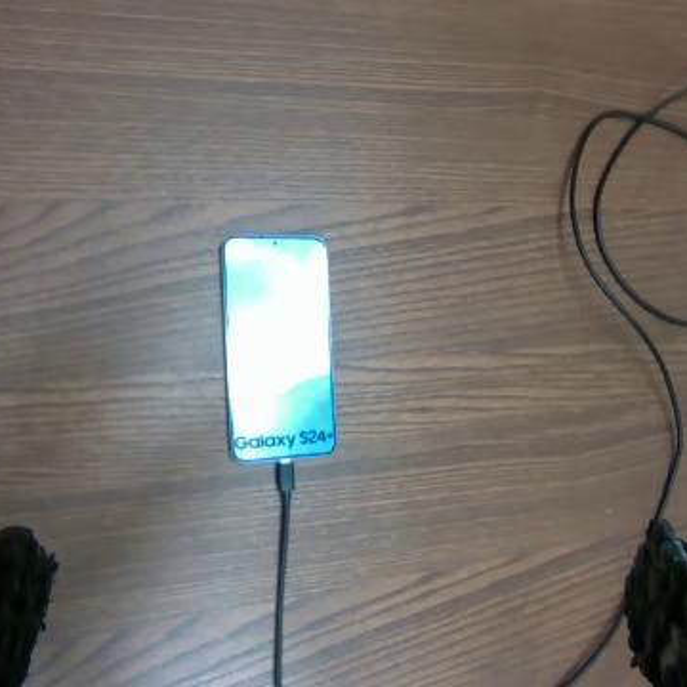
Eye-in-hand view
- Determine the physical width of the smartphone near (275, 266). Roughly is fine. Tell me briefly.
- 0.08 meters, roughly.
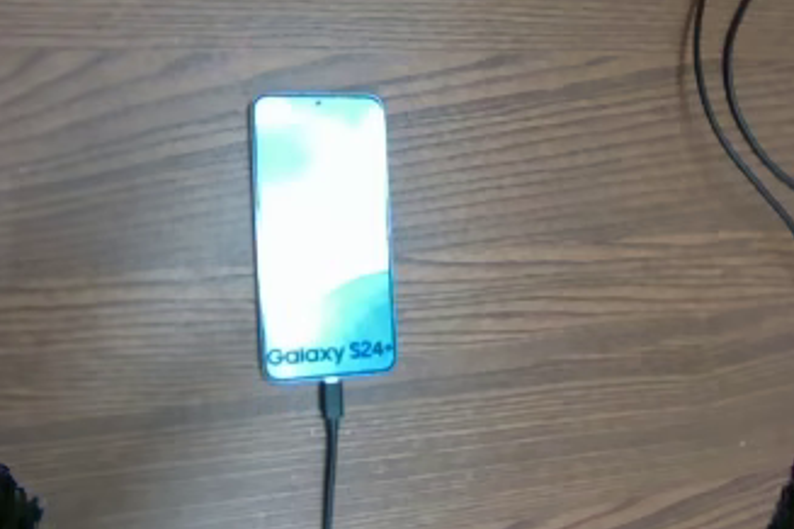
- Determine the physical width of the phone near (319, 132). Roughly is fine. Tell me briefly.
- 0.08 meters, roughly.
